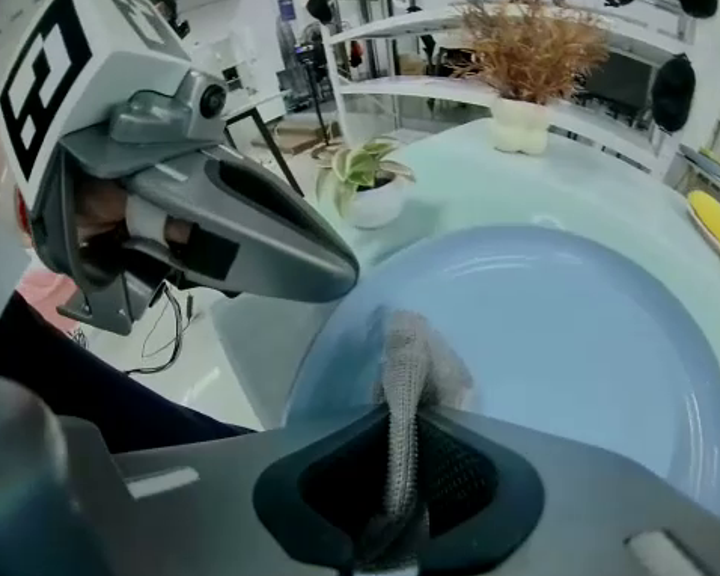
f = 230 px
between the surface at (315, 148) and the surface at (404, 421) which is further from camera
Return JSON. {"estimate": "surface at (315, 148)"}
Is the surface at (356, 335) located more distant from the camera compared to the surface at (201, 335)? Return JSON. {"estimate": false}
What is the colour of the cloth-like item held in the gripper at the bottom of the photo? The cloth-like item is grey.
How much distance separates the camera from the surface at (274, 278), in m? Return JSON. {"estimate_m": 0.094}
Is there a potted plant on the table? Yes, there is a potted plant on the table.
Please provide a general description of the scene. The photo shows an indoor workspace in which a gripper holds a piece of textured material over a large, round, shiny dish on a table. A second gripper bearing a black-and-white marker reaches in from the left. Plants in pots stand towards the far side of the table, with shelving in the background.
